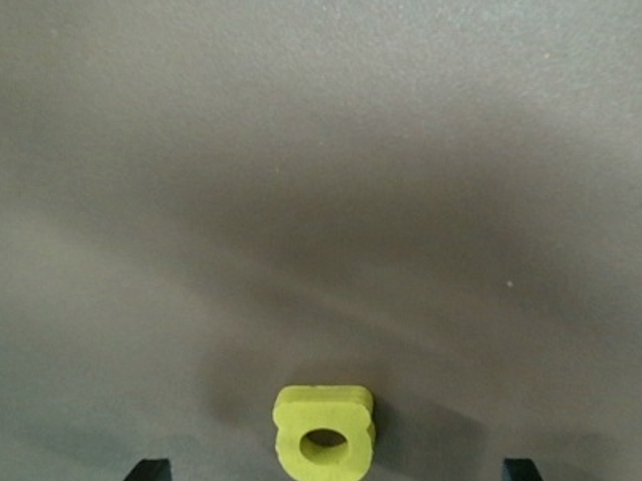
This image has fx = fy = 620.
[request] how far away is the spot at [3, 260] from the camera in this shot
I need it in cm. Roughly is fine.
[reply] From the lens, the spot at [3, 260] is about 16 centimeters away.
[request] Measure how far the spot at [563, 340] and the spot at [501, 276] are from each other. I need it in cm. Roughly is fine.
[reply] The 3D distance between the spot at [563, 340] and the spot at [501, 276] comes to 2 centimeters.
[request] Camera distance of the spot at [510, 203]? I need it in cm. Roughly is fine.
[reply] The spot at [510, 203] lies at roughly 13 centimeters from the camera.
